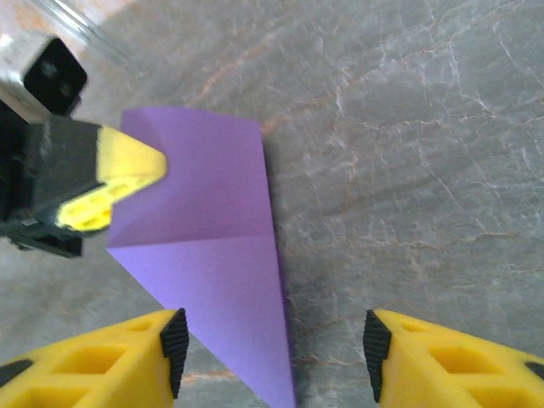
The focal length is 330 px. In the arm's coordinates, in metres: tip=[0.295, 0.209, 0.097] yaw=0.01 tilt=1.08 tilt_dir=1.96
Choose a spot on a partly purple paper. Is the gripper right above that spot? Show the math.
Partly purple paper: pixel (202, 263)
Where the gripper would land: (377, 348)
Gap right in the picture ≈ -0.072 m
Gap up in the picture ≈ 0.042 m
Picture right, in the arm's axes = (cos(yaw), sin(yaw)) = (cos(0.01), sin(0.01)) = (1.000, 0.010)
Picture up, in the arm's axes = (-sin(yaw), cos(yaw)) = (-0.010, 1.000)
Move = gap right · picture right + gap up · picture up = -0.072 · (1.000, 0.010) + 0.042 · (-0.010, 1.000) = (-0.072, 0.041) m
Goal = tip + move = (0.295, 0.209) + (-0.072, 0.041) = (0.223, 0.250) m
Distance to move = √((-0.072)² + 0.041²) = 0.083 m
Lined up (within 0.02 m)? 0.083 ≥ 0.02, so no
